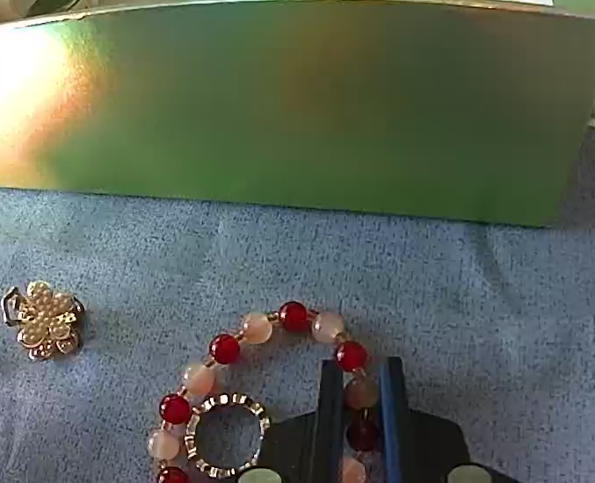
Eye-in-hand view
The pearl flower brooch at (45, 323) lies at roughly 5.6 inches from the camera.
Comparing the spot at pixel (338, 30) with the spot at pixel (197, 205), the object at greater depth is the spot at pixel (197, 205).
The camera's distance to the spot at pixel (22, 103) comes out to 5.6 inches.
From where the picture was taken, the spot at pixel (558, 31) is about 3.6 inches away.
Comparing how far the spot at pixel (47, 281) and the spot at pixel (497, 55) are from the camera, the nearer is the spot at pixel (497, 55).
Along the camera's viewing axis, the spot at pixel (25, 351) is 6.0 inches out.
